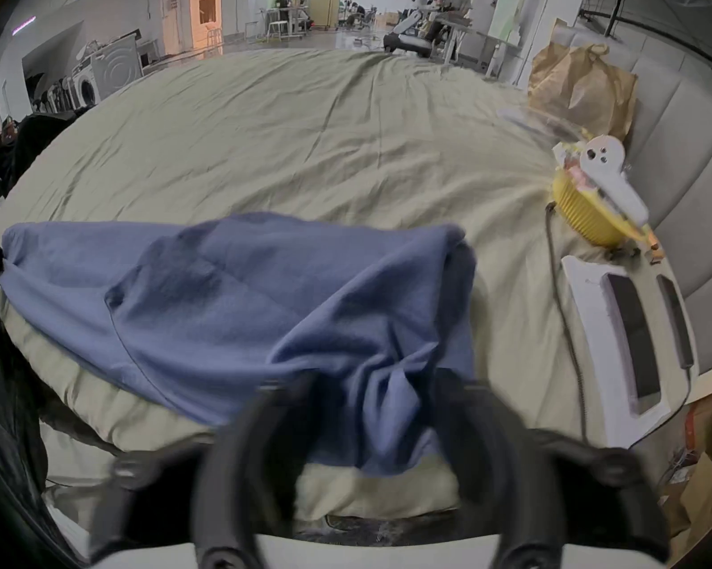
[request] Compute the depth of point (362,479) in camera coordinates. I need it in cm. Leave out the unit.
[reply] 11.8
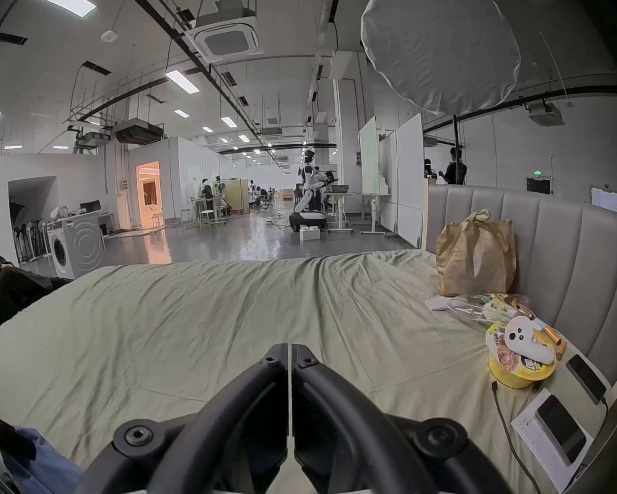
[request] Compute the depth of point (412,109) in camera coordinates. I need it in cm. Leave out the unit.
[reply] 564.1
